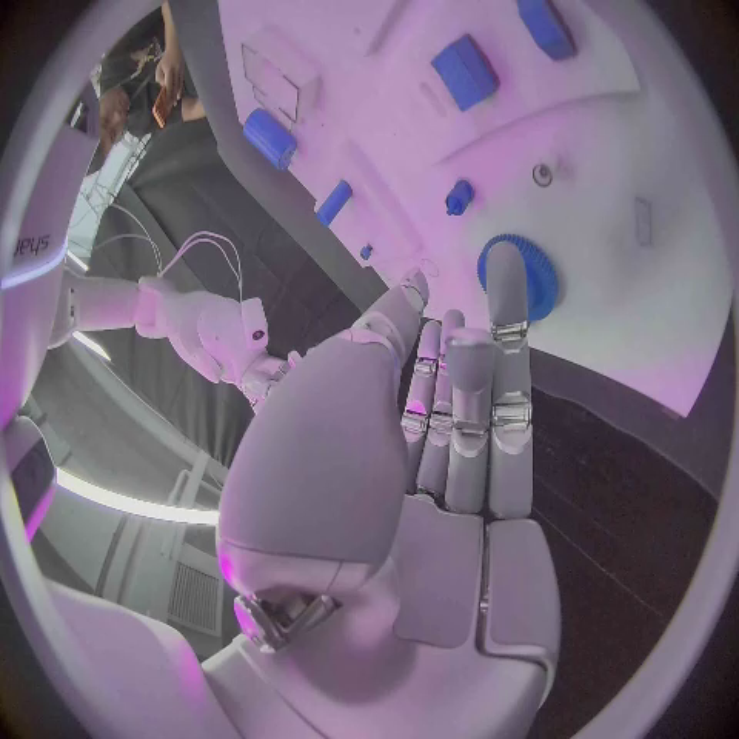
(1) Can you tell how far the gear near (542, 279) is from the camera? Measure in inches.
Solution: 4.0 inches
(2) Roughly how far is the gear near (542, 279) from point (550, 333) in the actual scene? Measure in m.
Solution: 0.062 meters
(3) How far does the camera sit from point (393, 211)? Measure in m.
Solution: 0.168 meters
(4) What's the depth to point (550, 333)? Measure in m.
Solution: 0.140 meters
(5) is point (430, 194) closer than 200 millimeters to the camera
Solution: yep
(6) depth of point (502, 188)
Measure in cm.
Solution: 8.7 centimeters
